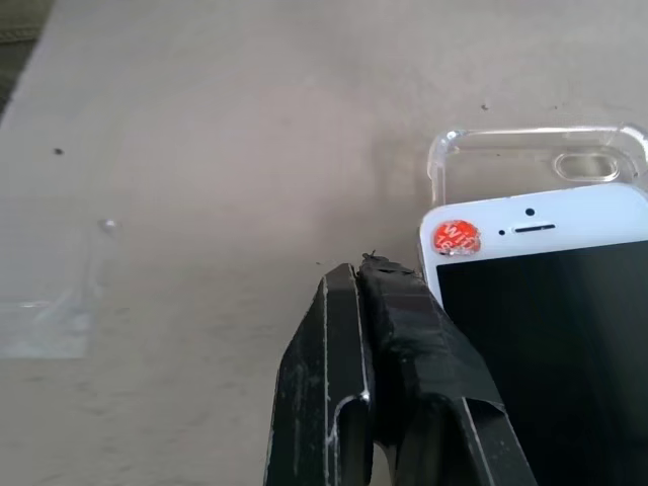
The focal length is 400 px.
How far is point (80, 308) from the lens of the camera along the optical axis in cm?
11.7

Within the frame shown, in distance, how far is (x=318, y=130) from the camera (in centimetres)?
13.7

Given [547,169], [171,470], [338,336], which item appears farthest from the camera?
[547,169]

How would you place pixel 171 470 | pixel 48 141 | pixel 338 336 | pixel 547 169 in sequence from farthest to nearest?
pixel 48 141, pixel 547 169, pixel 171 470, pixel 338 336

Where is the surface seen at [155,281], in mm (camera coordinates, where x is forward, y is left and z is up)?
(118, 49, -12)

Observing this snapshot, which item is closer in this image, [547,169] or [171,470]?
[171,470]

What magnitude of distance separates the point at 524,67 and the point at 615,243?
2.73 inches

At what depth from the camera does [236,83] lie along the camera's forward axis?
0.485ft

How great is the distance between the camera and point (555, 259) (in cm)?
10.2

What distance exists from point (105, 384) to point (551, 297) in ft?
0.39

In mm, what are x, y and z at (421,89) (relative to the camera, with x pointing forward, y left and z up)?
(138, -36, 53)

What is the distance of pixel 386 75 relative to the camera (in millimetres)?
143

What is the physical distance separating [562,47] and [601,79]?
1.8cm

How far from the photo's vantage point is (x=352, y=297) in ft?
0.24

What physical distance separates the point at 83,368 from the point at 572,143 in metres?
0.16

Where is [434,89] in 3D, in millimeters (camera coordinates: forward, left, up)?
(137, -40, 53)

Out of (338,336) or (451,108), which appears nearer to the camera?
(338,336)

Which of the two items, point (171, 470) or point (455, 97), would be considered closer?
point (171, 470)

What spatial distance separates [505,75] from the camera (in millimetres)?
135

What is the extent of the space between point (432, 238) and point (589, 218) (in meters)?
0.04

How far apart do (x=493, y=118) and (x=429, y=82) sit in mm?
26

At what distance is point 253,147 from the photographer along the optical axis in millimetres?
135

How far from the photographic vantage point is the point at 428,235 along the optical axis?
0.357ft
